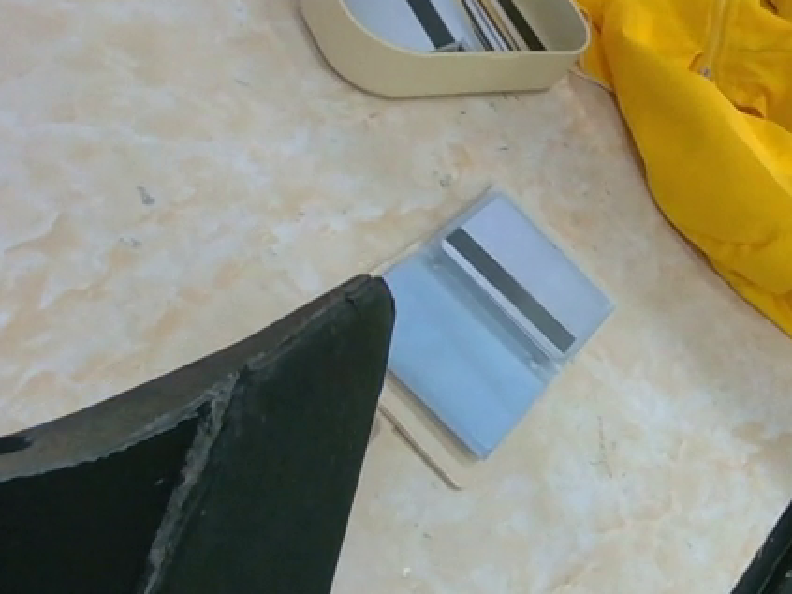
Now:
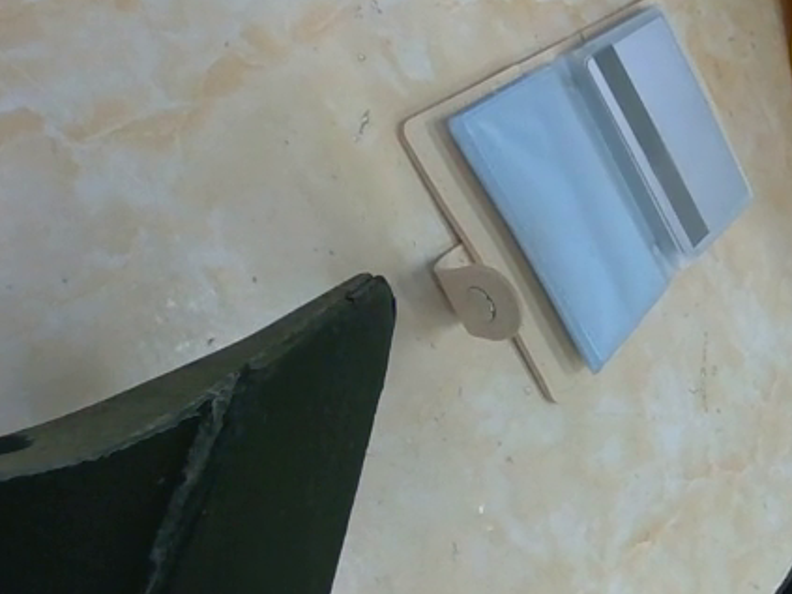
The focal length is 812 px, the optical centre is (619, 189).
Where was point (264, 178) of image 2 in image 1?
hidden
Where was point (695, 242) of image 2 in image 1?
[564, 349]
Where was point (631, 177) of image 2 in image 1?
[496, 314]
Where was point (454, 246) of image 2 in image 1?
hidden
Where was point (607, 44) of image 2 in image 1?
[456, 227]
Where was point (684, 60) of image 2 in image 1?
[528, 221]
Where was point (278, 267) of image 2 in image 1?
hidden
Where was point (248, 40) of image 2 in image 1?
[182, 296]
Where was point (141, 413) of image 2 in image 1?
on the gripper
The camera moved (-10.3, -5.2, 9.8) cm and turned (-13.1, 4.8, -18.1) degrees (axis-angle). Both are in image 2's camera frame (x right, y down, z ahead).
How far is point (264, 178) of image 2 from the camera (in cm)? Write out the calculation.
In image 1: hidden, so can't triangulate
Depth by eye ≈ 21.1 cm
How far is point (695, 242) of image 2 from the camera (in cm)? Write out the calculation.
In image 1: (564, 349)
Lens distortion: small
Corrected for the turn = (564, 349) rotated by (13.1, -4.8, 18.1) degrees = (479, 129)
Shift in x = 479 − 695 = -216 px
Pixels from centre = 479 − 619 = -140 px
Depth = (focal length × move right − pixels from centre × move ahead) ÷ shift = (812 × (-10.3) − (-140) × 9.8) ÷ (-216) = (-8363.6 − (-1372)) ÷ (-216) = -6991.6 ÷ (-216) = 32.4 cm
